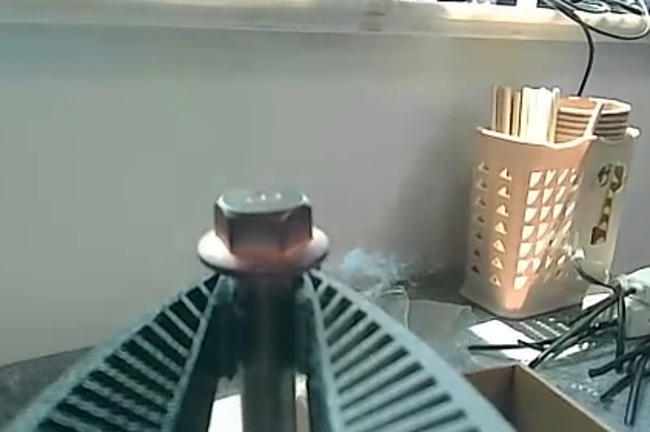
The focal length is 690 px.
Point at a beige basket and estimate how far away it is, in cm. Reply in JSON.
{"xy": [532, 214], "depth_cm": 62.6}
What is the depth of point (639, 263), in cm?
92.5
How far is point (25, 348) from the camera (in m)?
0.509
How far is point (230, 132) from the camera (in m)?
0.569
